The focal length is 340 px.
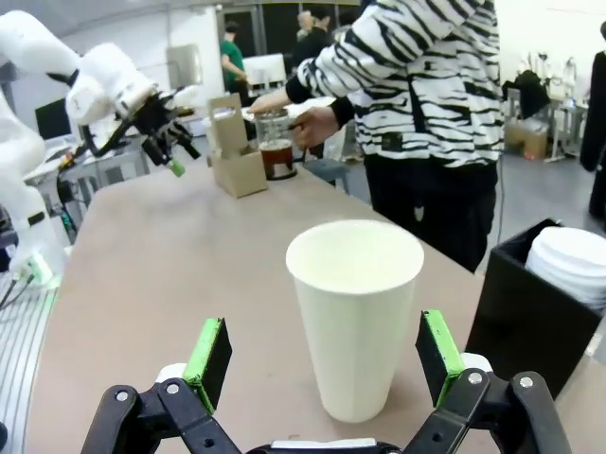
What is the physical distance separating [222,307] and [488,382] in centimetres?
38.3

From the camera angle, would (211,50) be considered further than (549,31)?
Yes

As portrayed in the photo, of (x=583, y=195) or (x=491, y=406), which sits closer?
(x=491, y=406)

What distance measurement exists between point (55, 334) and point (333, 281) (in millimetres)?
414

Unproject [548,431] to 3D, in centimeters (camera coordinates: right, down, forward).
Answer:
(6.2, 5.0, 6.1)

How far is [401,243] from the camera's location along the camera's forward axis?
0.24 meters

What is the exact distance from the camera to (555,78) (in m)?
3.36

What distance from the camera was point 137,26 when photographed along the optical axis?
4.61m

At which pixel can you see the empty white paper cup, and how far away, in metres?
(355, 313), 0.193 metres

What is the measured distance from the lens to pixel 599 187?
2.02 m

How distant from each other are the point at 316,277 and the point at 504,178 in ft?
12.22

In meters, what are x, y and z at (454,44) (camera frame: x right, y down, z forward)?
(0.270, -0.338, 0.505)

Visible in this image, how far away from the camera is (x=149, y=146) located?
61.4 cm

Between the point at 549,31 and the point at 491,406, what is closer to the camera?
the point at 491,406

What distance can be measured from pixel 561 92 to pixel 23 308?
552.3cm

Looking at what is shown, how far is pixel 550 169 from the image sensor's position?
3390 mm

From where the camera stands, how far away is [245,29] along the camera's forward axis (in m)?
5.58

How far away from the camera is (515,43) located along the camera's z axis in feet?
13.95
